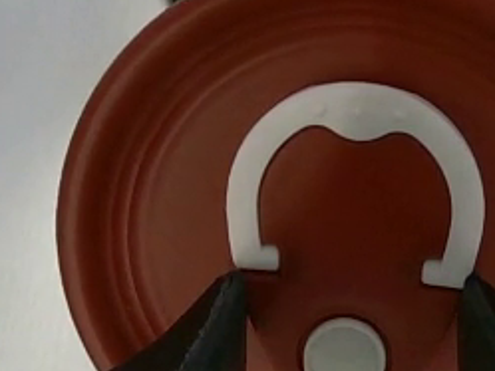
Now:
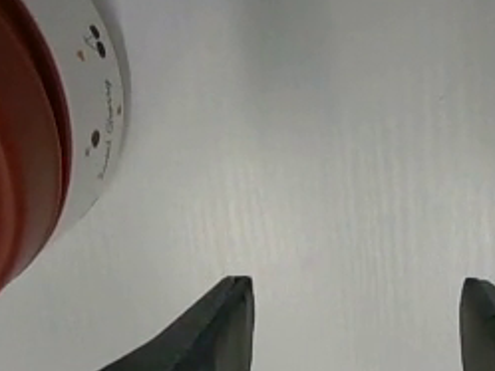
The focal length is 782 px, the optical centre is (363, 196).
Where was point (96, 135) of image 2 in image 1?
out of view
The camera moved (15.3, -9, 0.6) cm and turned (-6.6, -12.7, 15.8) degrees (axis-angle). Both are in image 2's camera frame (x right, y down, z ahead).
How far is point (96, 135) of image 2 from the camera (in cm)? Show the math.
Match in image 1: out of view, so can't triangulate
Depth by eye ≈ 21.7 cm
